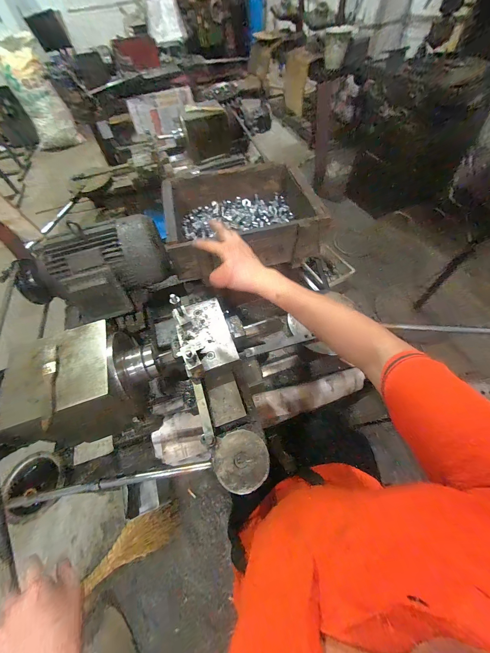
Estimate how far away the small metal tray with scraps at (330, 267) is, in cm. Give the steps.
Edge pixels: (321, 246), (352, 276)
Physical size ≈ 15.3 cm
Apparent size = √((352 − 321)² + (276 − 246)²) = 43 px
Focal length ≈ 240 px
Depth = focal length × physical size ÷ apparent size = 240 × 15.3 ÷ 43 = 85.4 cm
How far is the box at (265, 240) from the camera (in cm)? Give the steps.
Edge pixels: (166, 243), (330, 215)
Physical size ≈ 48.0 cm
Apparent size = √((330 − 166)² + (243 − 215)²) = 166 px
Depth = focal length × physical size ÷ apparent size = 240 × 48.0 ÷ 166 = 69.4 cm
